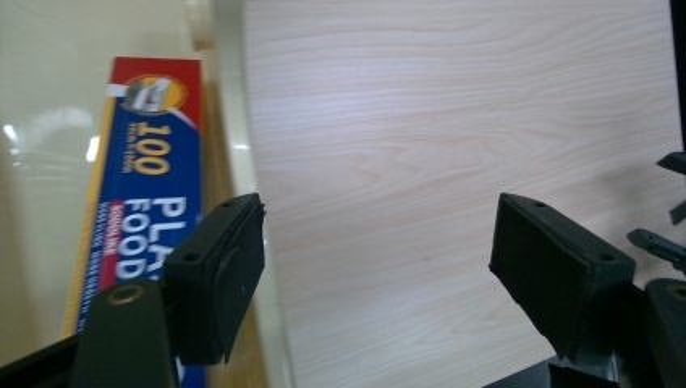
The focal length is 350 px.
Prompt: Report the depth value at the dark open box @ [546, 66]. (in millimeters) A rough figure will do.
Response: I can't spot any dark open box.

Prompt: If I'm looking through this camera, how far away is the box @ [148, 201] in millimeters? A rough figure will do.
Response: Estimated at 166mm.

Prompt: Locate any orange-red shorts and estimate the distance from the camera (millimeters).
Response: I can't find the orange-red shorts in this picture.

